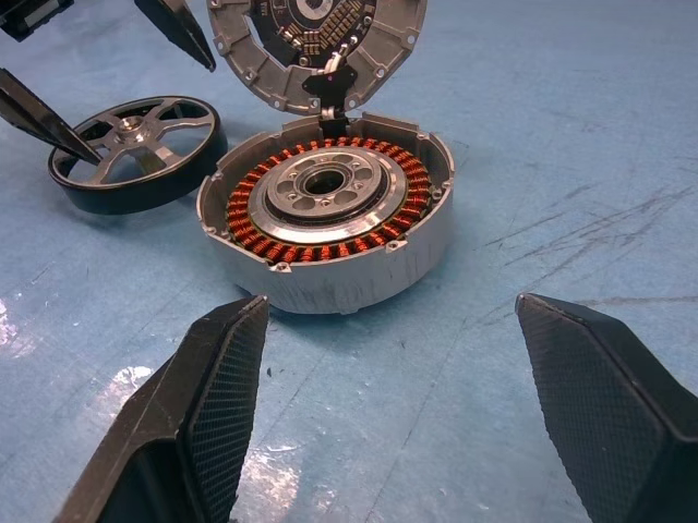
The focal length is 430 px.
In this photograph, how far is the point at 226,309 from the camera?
91 mm

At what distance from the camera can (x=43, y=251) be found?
20.6cm

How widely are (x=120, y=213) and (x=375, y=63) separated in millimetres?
136

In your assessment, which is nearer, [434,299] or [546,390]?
[546,390]

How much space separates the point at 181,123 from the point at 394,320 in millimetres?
171

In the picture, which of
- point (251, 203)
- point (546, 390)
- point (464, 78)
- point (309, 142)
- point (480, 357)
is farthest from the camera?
point (464, 78)

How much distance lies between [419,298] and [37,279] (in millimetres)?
168

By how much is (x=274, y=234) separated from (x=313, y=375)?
51 millimetres

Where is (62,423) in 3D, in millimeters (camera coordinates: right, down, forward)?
(-93, 54, 142)

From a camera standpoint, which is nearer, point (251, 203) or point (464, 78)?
point (251, 203)

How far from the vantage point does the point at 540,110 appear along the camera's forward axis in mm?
241

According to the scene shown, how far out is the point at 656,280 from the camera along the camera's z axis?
15.4 cm

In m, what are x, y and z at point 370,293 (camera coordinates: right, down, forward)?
(0.009, 0.011, 0.143)

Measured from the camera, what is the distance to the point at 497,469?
0.387 feet

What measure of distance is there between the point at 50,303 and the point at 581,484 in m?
0.198

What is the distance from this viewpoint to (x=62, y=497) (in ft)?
0.414

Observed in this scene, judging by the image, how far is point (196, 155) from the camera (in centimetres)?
20.9

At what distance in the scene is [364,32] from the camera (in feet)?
0.600

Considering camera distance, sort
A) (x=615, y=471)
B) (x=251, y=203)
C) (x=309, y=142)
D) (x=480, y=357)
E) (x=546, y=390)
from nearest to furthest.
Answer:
(x=615, y=471) → (x=546, y=390) → (x=480, y=357) → (x=251, y=203) → (x=309, y=142)

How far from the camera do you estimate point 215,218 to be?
6.58 inches

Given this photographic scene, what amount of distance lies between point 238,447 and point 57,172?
19.3 centimetres

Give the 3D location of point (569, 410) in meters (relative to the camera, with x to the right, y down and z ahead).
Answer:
(0.043, 0.028, 0.082)

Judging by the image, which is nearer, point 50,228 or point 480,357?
point 480,357
